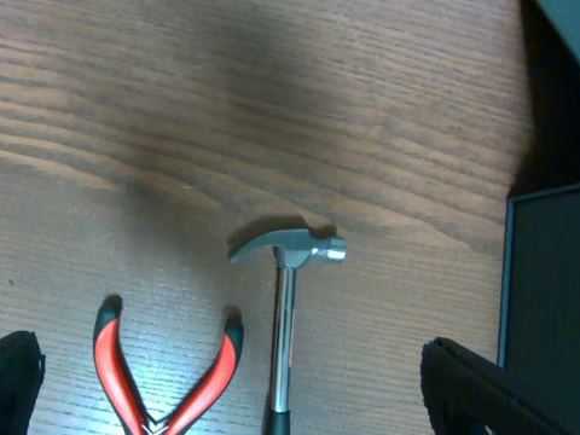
Going by the picture, should the pliers seen at (x=119, y=387) be shifted right or left to make it less off-centre? Right
From the camera's view, a person staring at the pliers seen at (x=119, y=387) hears 'look at the hammer seen at (x=294, y=242)'. Which way do they turn, left or right? Right
Sweeping a ruler's edge bottom-to-top across the picture, which object does it meet first, the hammer seen at (x=294, y=242) or the pliers seen at (x=119, y=387)? The pliers
